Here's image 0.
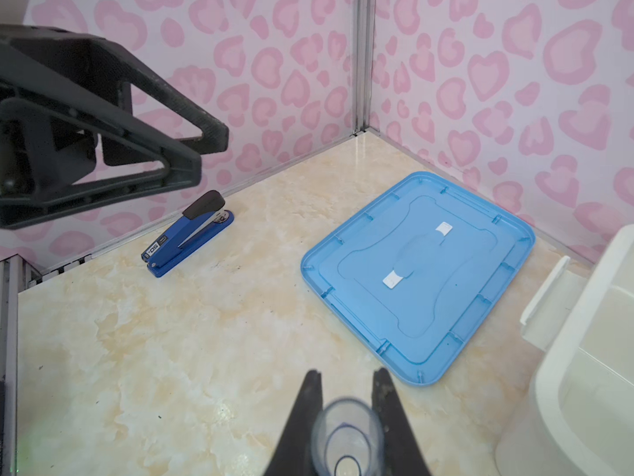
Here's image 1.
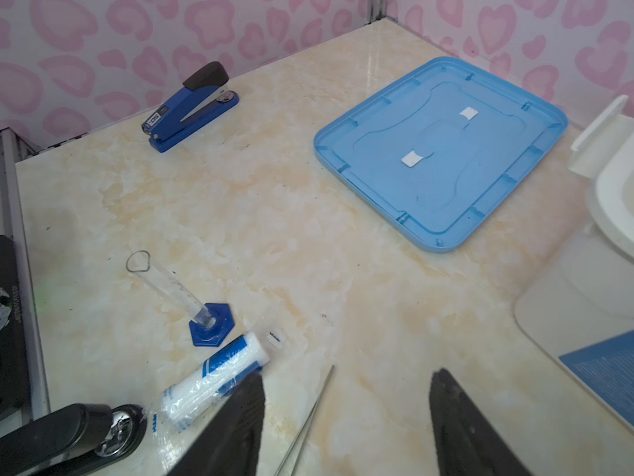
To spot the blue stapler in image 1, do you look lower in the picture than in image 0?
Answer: No.
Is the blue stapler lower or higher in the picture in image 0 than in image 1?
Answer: Lower.
